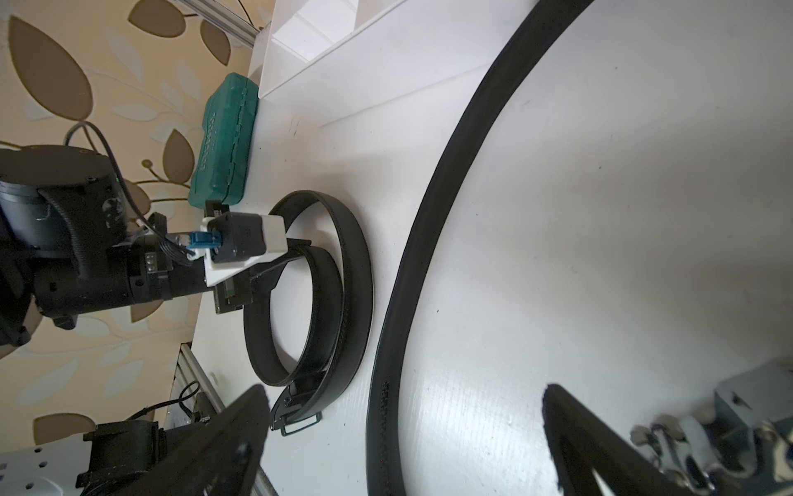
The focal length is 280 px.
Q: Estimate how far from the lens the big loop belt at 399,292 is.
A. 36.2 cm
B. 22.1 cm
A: B
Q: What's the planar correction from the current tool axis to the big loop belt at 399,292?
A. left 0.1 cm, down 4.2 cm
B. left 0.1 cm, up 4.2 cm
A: A
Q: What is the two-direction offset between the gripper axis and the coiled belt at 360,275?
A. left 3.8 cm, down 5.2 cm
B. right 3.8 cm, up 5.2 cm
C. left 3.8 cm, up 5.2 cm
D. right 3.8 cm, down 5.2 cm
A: A
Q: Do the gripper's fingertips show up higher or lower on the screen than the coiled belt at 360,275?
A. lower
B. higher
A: A
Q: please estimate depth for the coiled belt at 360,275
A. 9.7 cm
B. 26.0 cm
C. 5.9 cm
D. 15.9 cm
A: B
